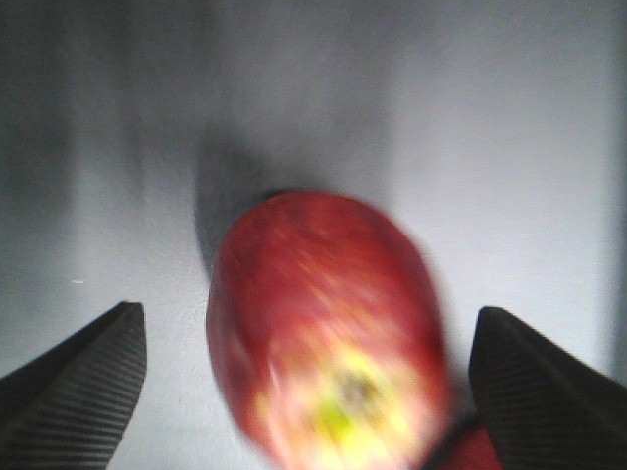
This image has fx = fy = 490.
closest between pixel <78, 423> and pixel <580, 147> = pixel <78, 423>
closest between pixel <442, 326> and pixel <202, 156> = pixel <442, 326>
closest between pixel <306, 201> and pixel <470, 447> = pixel <306, 201>
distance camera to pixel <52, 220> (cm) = 16.6
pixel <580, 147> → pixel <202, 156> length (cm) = 13.9
